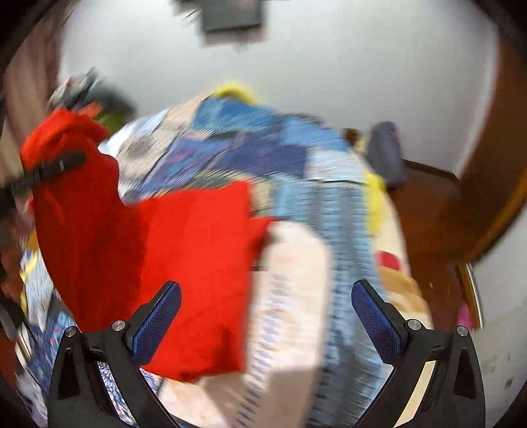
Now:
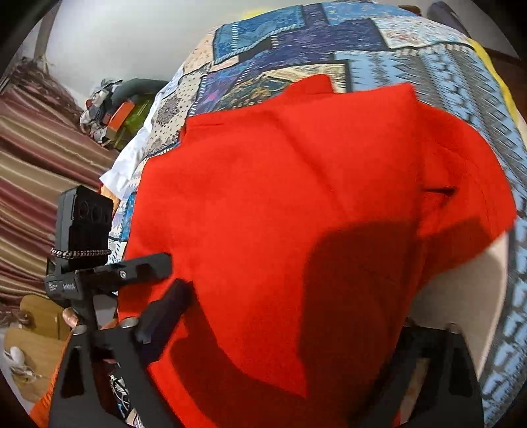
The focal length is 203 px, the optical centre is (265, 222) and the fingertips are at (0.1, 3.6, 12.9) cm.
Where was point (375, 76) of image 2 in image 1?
[287, 198]
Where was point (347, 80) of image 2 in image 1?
[272, 198]
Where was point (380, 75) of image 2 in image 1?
[290, 198]
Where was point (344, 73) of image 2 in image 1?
[272, 192]
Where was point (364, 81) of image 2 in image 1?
[280, 201]
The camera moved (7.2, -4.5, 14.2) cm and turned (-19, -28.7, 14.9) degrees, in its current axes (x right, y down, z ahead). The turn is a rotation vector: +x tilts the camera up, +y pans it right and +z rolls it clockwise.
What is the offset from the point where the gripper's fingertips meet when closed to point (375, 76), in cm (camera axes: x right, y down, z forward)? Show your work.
In image 1: (287, 198)
Lens distortion: too large to triangulate
Depth by eye ~ 13.0 cm
Right of the camera ~ 10.2 cm
Down from the camera ~ -13.5 cm
From the fingertips = (right, down, depth) - fingertips = (10.2, -13.5, 13.0) - (0.1, 3.6, 12.9) = (10.1, -17.1, 0.1) cm
Between the fingers? no
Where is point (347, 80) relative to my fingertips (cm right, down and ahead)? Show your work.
In image 1: (272, 198)
Lens distortion: too large to triangulate
Depth by eye ~ 13.4 cm
Right of the camera ~ 7.2 cm
Down from the camera ~ -12.4 cm
From the fingertips = (right, down, depth) - fingertips = (7.2, -12.4, 13.4) - (0.1, 3.6, 12.9) = (7.1, -16.0, 0.5) cm
Between the fingers? no
